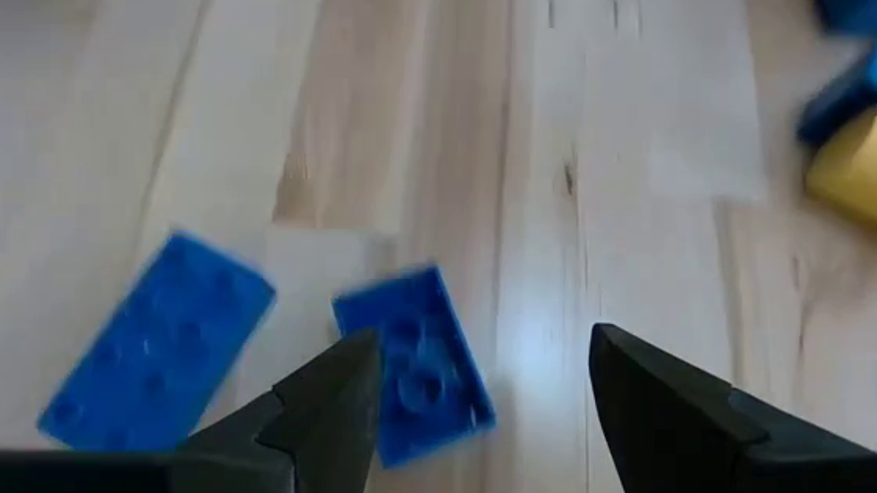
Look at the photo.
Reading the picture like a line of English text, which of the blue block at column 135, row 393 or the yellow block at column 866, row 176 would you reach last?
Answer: The yellow block.
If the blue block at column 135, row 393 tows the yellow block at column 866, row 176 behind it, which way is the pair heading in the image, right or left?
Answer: Left.
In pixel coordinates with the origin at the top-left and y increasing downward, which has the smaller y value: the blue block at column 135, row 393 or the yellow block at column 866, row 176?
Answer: The yellow block.
